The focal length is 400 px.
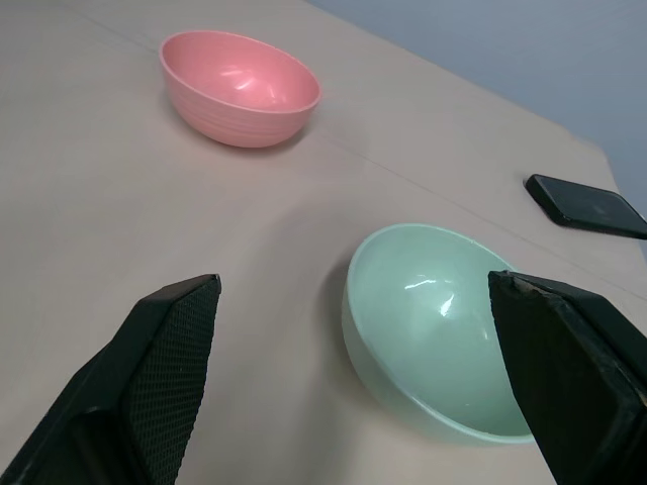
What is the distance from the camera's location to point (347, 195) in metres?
0.338

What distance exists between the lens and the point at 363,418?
206 millimetres

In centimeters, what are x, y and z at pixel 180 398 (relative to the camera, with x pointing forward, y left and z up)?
(7.5, 2.6, -3.0)

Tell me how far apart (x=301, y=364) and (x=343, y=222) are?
12.8 cm

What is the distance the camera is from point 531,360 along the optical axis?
0.079 metres

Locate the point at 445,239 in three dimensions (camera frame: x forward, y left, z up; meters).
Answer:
(0.258, -0.082, 0.001)

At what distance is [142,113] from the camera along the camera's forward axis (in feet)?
1.068

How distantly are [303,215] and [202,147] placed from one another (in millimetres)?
101

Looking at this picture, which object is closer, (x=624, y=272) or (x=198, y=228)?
(x=198, y=228)

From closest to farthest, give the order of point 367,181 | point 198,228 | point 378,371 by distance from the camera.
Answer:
point 378,371 < point 198,228 < point 367,181

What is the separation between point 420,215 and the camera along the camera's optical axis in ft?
1.161

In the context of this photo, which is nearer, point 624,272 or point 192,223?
point 192,223

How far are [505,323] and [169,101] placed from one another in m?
0.342

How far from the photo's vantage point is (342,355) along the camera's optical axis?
0.227 meters

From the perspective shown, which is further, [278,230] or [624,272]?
[624,272]

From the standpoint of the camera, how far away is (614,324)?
0.066 meters

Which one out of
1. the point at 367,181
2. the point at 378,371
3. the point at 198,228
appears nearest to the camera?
the point at 378,371

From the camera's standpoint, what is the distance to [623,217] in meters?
0.467

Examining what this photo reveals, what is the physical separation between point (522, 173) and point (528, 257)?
176 mm

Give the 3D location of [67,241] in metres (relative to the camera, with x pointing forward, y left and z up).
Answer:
(0.226, 0.143, 0.000)

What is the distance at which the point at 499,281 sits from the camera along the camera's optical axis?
0.305ft

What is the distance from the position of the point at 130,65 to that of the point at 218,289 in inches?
14.19

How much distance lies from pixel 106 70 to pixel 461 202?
354mm
